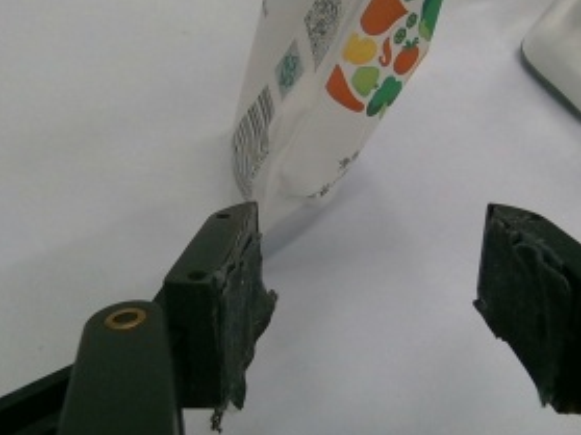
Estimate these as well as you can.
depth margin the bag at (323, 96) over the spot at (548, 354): 0.044 m.
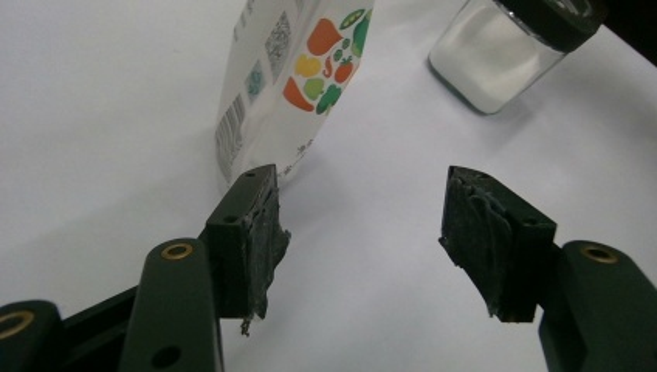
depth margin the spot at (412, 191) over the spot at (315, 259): 0.041 m.
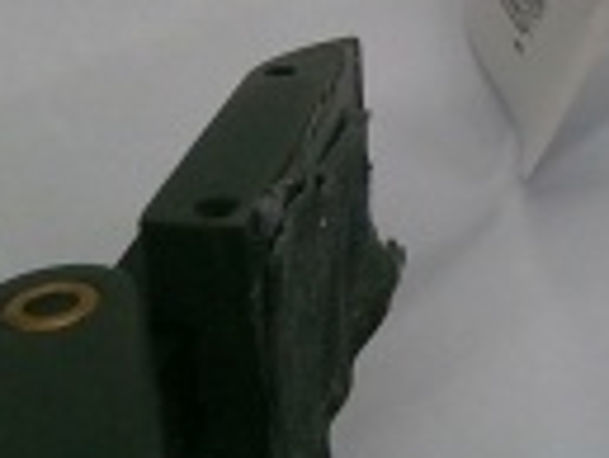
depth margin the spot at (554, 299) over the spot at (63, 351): 0.077 m.
